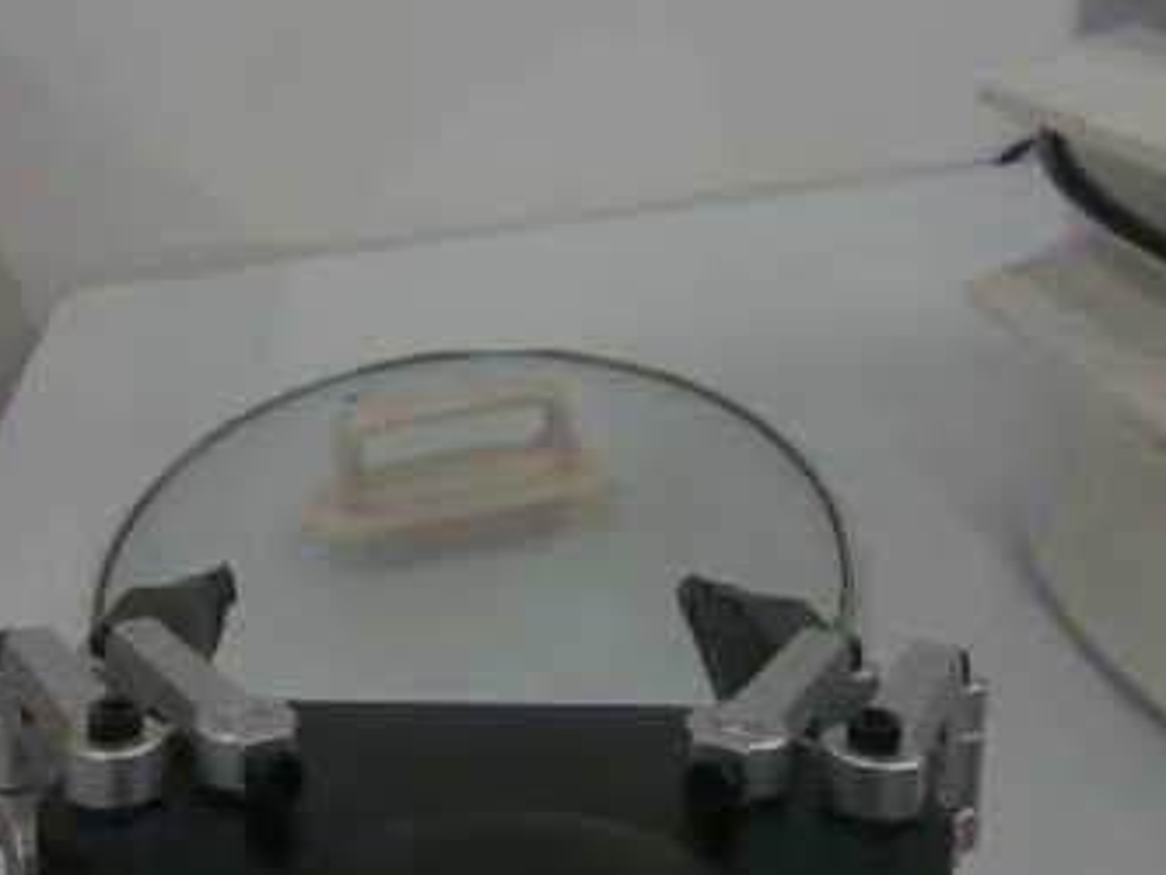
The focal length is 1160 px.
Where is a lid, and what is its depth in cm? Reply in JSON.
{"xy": [463, 505], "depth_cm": 41.8}
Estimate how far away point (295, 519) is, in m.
0.470
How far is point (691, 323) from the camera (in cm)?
57.8
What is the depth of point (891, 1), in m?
0.661
